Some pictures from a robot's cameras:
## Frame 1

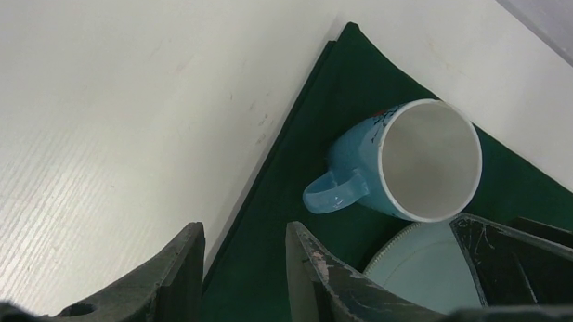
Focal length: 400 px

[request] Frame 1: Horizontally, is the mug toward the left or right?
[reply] right
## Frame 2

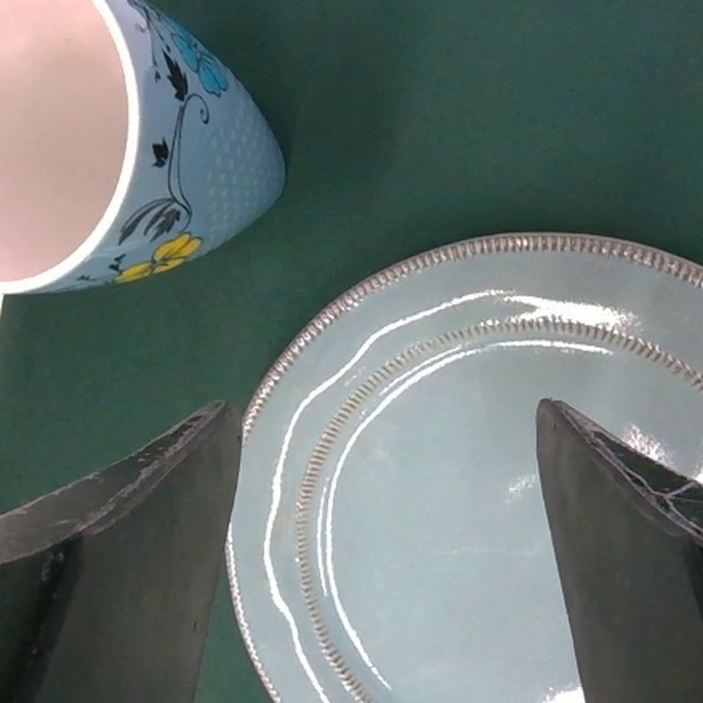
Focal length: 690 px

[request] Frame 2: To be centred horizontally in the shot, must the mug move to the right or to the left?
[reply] right
